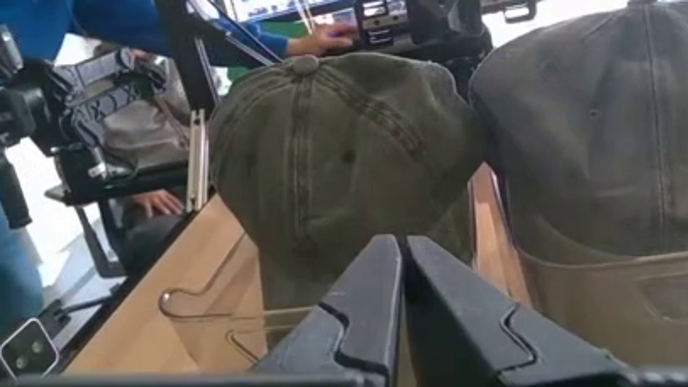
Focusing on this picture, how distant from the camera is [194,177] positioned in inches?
30.06

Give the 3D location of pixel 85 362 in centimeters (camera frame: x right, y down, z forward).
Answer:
(-21.0, 13.6, 45.5)

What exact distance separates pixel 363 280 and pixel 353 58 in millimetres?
271

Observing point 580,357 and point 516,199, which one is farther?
point 516,199

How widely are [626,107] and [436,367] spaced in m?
0.236

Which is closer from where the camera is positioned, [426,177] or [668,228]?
[668,228]

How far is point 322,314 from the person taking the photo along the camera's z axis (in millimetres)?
72

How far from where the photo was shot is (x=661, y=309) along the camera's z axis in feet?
0.765

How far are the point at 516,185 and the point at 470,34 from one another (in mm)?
277

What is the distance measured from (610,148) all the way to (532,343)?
23.5 centimetres

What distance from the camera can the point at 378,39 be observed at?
57.3 cm

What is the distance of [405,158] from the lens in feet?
1.052

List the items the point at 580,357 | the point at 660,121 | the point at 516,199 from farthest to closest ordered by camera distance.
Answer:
the point at 516,199 → the point at 660,121 → the point at 580,357

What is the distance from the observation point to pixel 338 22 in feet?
1.945

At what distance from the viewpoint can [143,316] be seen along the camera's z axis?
0.502m

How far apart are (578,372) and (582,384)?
0.017 metres

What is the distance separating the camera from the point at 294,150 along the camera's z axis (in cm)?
32.4

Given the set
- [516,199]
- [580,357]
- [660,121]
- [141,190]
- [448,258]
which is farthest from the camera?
[141,190]

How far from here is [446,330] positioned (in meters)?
0.075

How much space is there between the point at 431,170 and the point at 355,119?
5.5cm

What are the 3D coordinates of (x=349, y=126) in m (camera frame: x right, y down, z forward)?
(0.004, -0.040, 0.321)

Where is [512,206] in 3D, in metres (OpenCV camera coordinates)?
(0.100, 0.007, 0.322)
